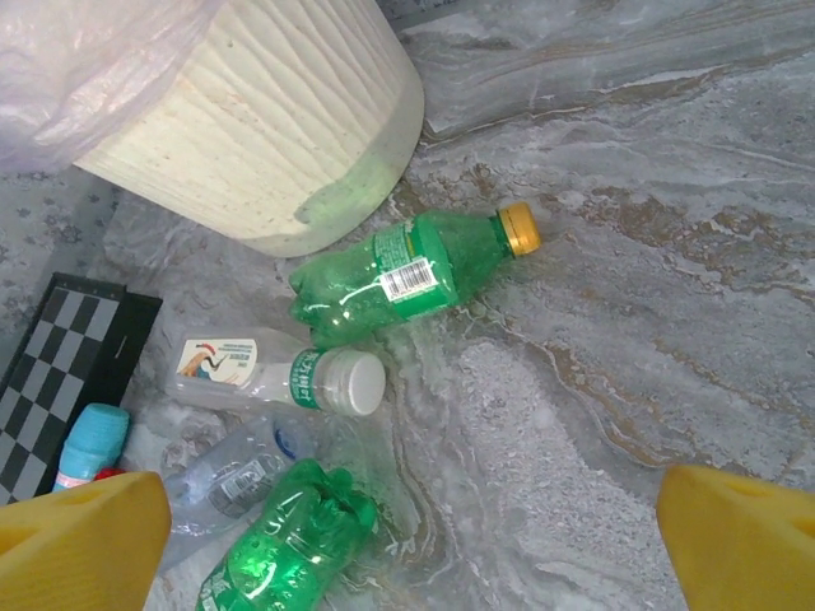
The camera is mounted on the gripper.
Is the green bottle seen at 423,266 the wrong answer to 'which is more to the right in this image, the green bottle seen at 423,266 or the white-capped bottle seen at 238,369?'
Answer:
no
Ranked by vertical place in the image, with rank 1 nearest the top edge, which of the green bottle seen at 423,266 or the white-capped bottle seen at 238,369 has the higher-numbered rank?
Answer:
the white-capped bottle
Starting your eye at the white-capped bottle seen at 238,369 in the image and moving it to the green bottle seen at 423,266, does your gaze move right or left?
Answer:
right
